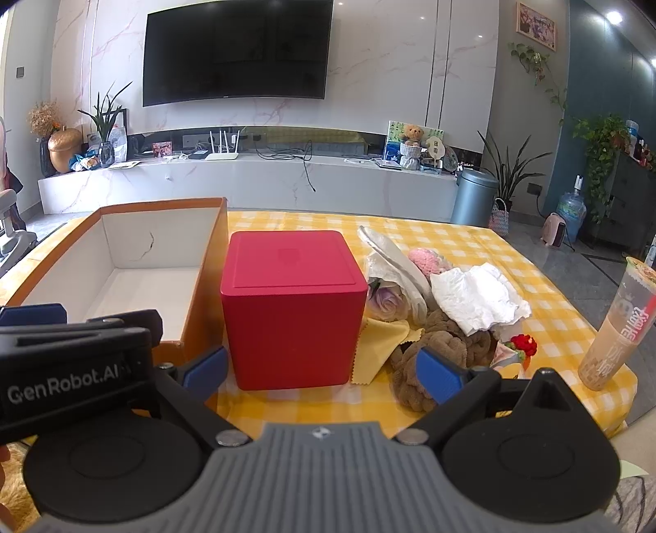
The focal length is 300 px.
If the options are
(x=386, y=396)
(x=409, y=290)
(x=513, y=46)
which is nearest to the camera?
(x=386, y=396)

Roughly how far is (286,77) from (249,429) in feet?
5.821

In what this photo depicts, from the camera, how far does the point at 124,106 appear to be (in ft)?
5.015

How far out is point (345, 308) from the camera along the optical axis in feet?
0.773

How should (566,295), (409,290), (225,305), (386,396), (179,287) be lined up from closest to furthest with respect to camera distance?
(225,305)
(386,396)
(409,290)
(179,287)
(566,295)

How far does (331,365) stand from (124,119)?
2201mm

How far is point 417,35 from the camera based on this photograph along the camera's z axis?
139.5 centimetres

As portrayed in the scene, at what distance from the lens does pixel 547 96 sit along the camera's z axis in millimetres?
1522

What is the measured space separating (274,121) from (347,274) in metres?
1.771

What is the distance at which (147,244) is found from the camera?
0.391 meters

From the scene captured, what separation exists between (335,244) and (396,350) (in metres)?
0.127

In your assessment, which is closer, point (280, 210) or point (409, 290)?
point (409, 290)

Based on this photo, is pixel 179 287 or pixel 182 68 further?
pixel 182 68

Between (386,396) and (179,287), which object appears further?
(179,287)

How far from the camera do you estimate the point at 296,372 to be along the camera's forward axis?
26.6cm

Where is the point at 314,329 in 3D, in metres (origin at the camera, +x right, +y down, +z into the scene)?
(-0.006, 0.041, 0.242)

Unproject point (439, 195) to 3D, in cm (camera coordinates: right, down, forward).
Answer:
(70.8, -49.9, 173.3)

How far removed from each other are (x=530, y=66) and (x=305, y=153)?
70.96 inches

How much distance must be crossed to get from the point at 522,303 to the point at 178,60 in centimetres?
201.6

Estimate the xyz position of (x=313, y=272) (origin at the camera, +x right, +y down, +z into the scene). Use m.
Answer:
(-0.007, -0.004, 0.245)

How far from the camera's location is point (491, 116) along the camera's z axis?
5.496 ft

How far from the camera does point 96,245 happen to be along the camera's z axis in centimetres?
34.8

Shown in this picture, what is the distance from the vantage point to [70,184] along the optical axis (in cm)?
154.0
